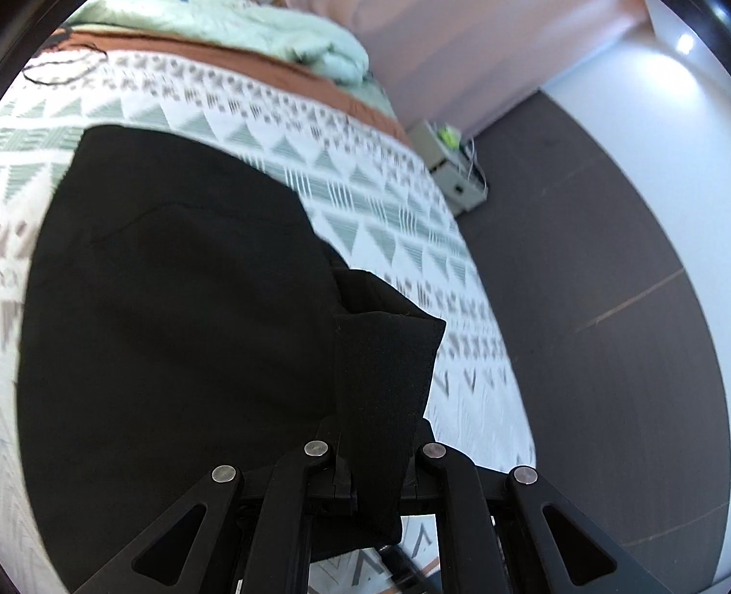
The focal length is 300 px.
Input: Which is closer to where the photo was taken from, the spot at pixel (x=146, y=223) or the spot at pixel (x=360, y=175)? Format: JSON
Output: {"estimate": "spot at pixel (x=146, y=223)"}
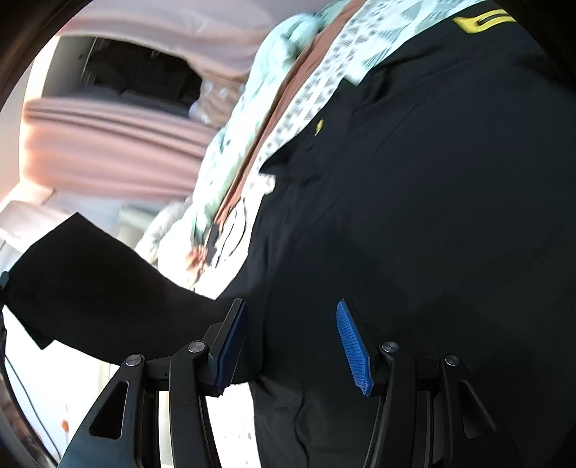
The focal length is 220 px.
Input: Which is closer to where the photo was taken from, the spot at pixel (x=297, y=280) or the spot at pixel (x=174, y=201)? Format: JSON
Output: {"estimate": "spot at pixel (x=297, y=280)"}
